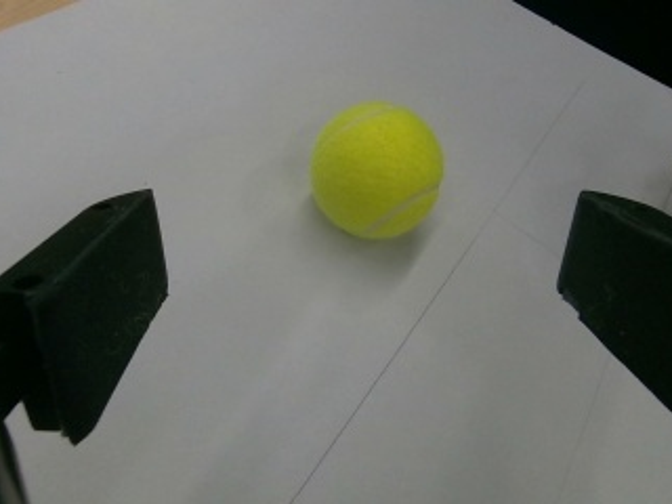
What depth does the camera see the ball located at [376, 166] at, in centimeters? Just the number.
19.9
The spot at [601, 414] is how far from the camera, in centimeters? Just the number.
22.3
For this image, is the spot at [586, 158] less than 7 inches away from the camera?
no
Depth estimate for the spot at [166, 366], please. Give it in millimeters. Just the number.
192
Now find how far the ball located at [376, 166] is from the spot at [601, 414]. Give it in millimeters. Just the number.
164
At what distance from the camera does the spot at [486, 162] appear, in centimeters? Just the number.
30.1
